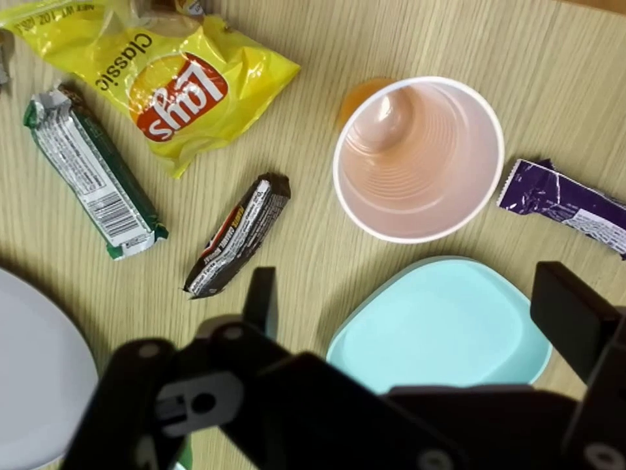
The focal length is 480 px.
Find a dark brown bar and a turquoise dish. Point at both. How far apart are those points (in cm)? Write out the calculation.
Dark brown bar: at (237, 236), depth: about 36.4 cm
Turquoise dish: at (435, 326), depth: about 44.4 cm
Difference in the image plane: about 19.1 cm
Depth difference = 44.4 - 36.4 = 8.0 cm
Total distance = sqrt(difference in the image plane^2 + depth difference^2) = sqrt(19.1^2 + 8.0^2) = 20.7 cm
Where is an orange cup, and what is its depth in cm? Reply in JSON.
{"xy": [416, 164], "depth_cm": 33.2}
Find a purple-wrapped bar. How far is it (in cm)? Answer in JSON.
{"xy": [579, 205], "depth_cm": 37.1}
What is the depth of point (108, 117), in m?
0.35
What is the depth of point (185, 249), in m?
0.40
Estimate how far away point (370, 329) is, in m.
0.44
